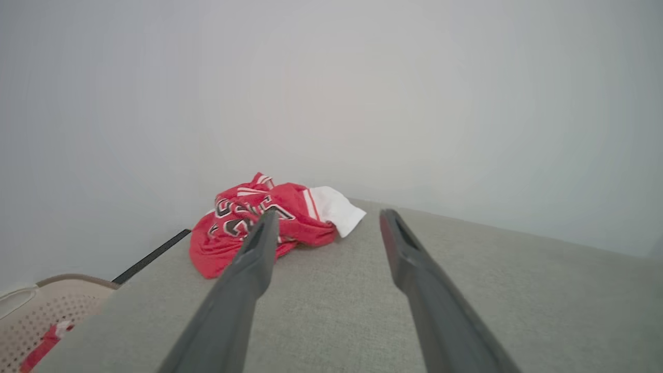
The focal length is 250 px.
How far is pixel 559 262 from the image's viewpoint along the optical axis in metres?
0.37

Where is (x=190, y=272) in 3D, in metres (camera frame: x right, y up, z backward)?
(-0.174, -0.117, -0.315)

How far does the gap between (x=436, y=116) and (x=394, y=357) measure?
1.679ft

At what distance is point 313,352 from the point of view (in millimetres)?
231

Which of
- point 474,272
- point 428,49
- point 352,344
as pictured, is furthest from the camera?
point 428,49

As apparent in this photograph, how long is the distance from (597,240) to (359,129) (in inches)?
26.12

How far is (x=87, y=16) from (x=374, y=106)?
71.4 cm

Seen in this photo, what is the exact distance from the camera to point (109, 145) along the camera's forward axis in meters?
0.70

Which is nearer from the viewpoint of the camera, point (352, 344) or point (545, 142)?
point (352, 344)

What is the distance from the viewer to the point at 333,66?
1.950ft

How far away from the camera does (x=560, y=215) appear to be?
608 millimetres

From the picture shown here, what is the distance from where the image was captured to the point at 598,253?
1.329 feet

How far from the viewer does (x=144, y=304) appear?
27.1cm

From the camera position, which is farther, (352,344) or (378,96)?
(378,96)

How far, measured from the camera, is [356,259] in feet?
1.13

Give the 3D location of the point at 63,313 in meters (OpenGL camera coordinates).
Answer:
(-0.620, -0.313, -0.556)

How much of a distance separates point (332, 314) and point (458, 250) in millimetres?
222

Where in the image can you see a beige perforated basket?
(47,305)
